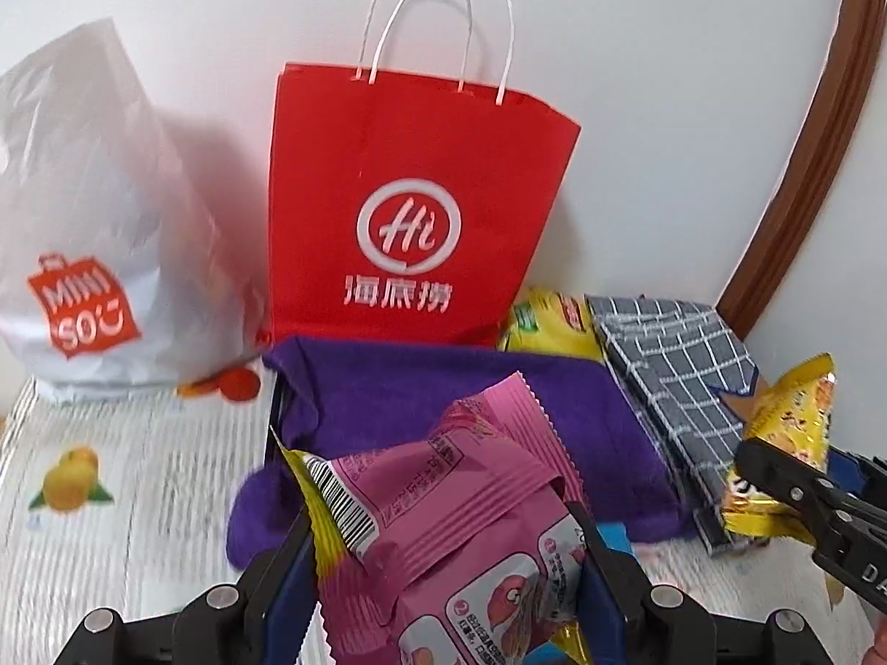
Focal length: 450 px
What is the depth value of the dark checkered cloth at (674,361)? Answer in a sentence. Relative to the camera, the dark checkered cloth at (674,361) sits at a depth of 20.1 in.
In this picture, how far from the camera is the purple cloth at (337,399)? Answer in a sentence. The purple cloth at (337,399) has a depth from the camera of 15.5 in.
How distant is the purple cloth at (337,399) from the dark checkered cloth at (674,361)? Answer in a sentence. The 3D distance between the dark checkered cloth at (674,361) and the purple cloth at (337,399) comes to 16.0 in.
